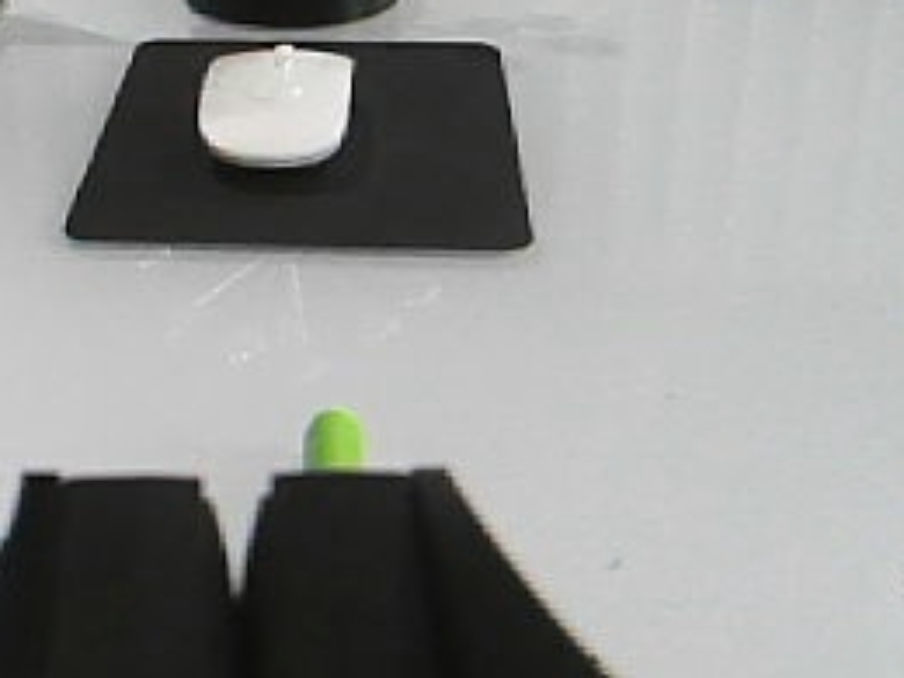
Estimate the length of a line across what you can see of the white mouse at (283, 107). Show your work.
True size ≈ 5.7 cm
Edge pixels: (199, 107), (349, 107)
Apparent size = 349 - 199 = 150 px
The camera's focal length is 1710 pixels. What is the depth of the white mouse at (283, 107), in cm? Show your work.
Depth = focal length · true size / apparent size = 1710 · 5.7 / 150 = 65.0 cm
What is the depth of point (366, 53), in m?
0.76
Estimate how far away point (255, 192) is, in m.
0.63
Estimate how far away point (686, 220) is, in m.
0.60
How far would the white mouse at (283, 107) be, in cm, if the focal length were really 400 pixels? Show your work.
Depth = focal length · true size / apparent size = 400 · 5.7 / 150 = 15.2 cm
